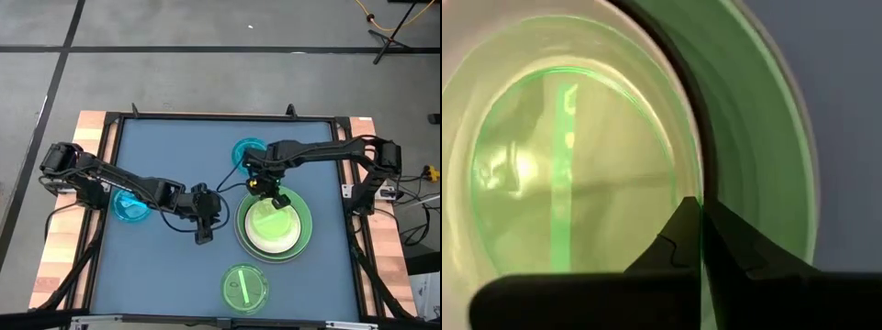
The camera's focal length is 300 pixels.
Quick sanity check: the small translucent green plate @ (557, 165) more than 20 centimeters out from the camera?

No.

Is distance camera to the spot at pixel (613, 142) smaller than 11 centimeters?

No.

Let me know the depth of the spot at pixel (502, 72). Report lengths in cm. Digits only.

16.6

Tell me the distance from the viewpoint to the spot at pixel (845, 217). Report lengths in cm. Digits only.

15.5

